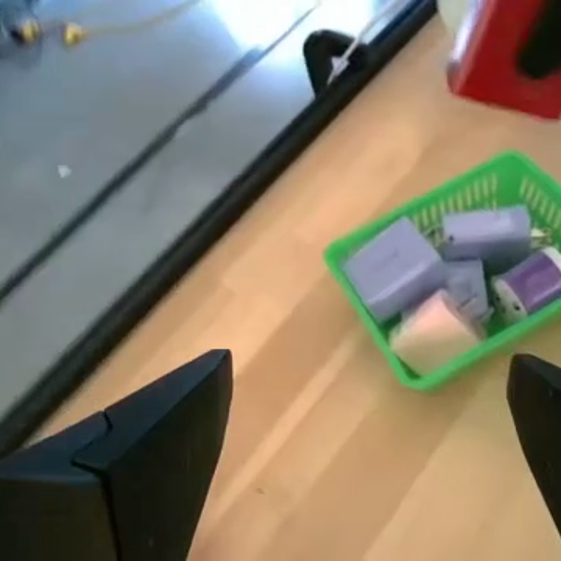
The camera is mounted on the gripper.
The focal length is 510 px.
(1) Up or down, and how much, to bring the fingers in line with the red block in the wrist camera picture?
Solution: It's 6.3cm up.
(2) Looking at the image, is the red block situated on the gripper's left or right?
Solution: right
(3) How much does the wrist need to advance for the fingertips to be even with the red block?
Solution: The red block: 10.3cm.
